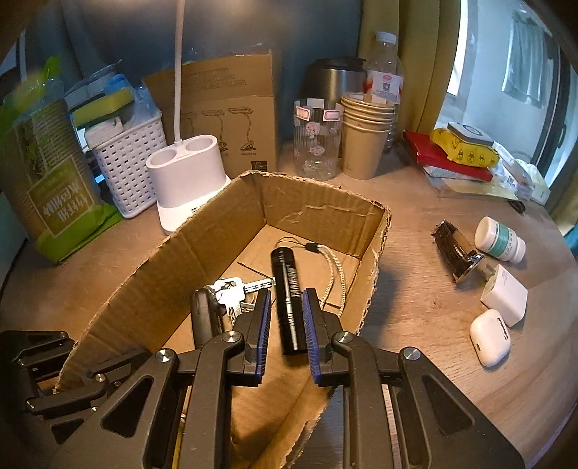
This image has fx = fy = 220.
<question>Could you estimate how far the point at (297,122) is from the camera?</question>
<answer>around 9.9 inches</answer>
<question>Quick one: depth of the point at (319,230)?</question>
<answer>around 8.1 inches</answer>
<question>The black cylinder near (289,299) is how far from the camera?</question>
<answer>around 6.5 inches</answer>
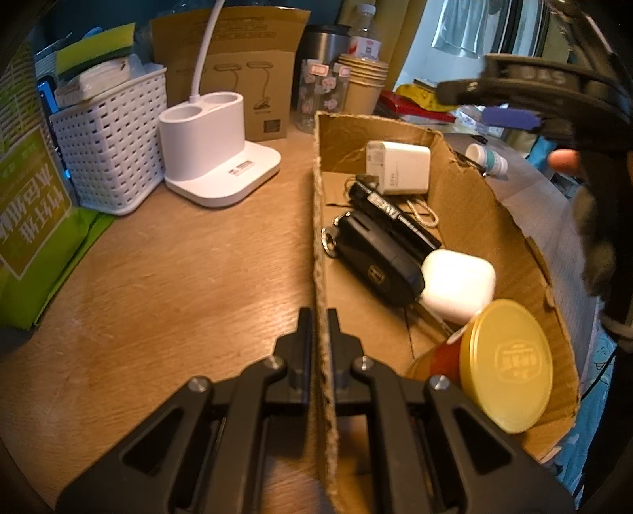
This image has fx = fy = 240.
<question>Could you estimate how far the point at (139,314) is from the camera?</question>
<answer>around 4.8 inches</answer>
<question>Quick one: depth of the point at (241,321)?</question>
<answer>around 5.3 inches</answer>
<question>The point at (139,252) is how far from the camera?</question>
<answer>around 6.0 inches</answer>
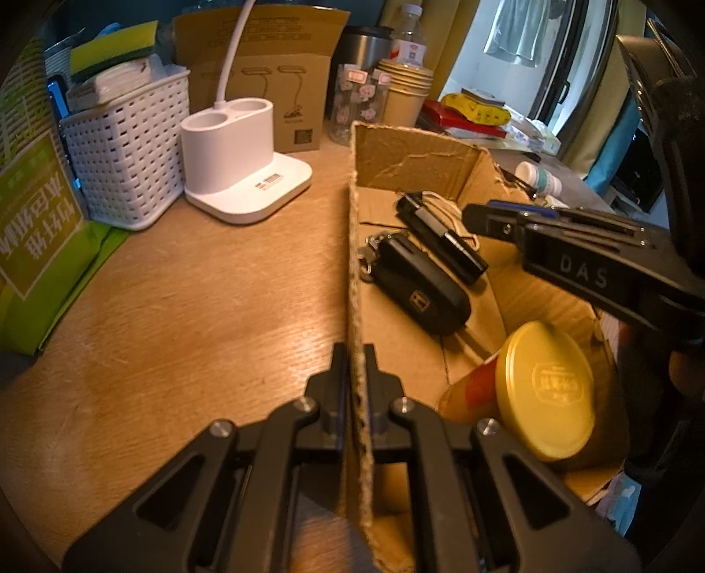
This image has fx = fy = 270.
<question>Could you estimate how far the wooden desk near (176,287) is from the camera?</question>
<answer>around 6.0 inches</answer>
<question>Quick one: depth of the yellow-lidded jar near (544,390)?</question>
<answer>around 2.8 inches</answer>
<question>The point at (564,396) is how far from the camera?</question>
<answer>around 2.8 inches</answer>
